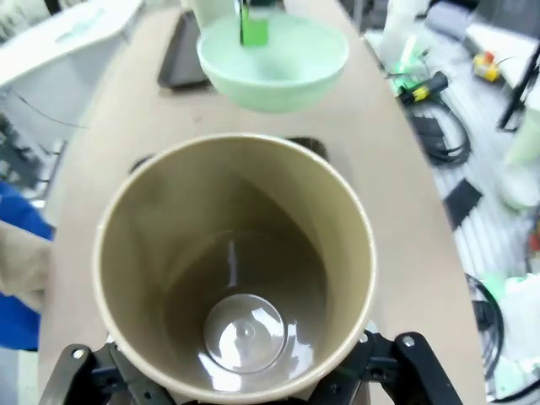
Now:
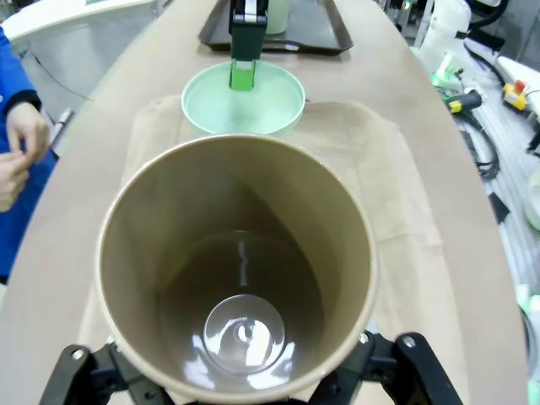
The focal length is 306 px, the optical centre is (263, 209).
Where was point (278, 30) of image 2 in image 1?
hidden
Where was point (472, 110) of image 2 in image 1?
[441, 93]
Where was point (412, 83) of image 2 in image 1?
[364, 89]
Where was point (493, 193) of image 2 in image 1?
[463, 179]
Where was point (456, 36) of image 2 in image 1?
[416, 19]
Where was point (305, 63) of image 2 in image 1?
hidden
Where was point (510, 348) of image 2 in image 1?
[461, 345]
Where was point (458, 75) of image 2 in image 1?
[422, 58]
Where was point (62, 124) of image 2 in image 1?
[58, 155]
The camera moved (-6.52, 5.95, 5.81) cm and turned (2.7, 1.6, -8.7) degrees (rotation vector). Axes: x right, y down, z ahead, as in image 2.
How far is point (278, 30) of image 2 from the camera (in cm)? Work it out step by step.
Match in image 1: hidden, so can't triangulate
Estimated depth ≈ 53.8 cm
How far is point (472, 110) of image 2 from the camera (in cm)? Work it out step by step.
Match in image 1: (441, 93)
Lens distortion: too large to triangulate
Estimated depth ≈ 68.2 cm
